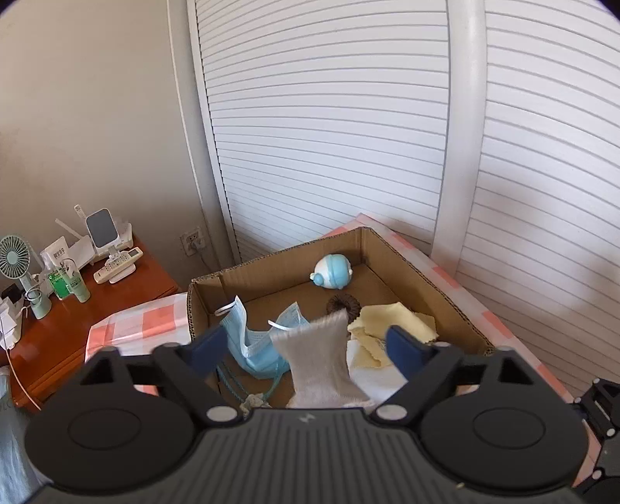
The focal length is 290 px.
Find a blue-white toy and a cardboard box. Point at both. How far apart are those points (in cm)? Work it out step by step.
Blue-white toy: at (332, 271), depth ≈ 36.9 cm
Cardboard box: at (274, 280), depth ≈ 38.8 cm
Difference across the image ≈ 7.8 cm
Depth difference = 38.8 − 36.9 = 1.9 cm
Straight-line distance = √(difference across the image² + depth difference²) = √(7.8² + 1.9²) = 8.0 cm
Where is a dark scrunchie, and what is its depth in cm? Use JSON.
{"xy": [343, 300], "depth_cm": 36.0}
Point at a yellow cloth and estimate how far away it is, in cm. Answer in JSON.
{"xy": [373, 322], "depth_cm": 31.0}
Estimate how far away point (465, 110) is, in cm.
29.7
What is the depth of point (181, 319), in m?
0.385
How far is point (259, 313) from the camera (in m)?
0.372
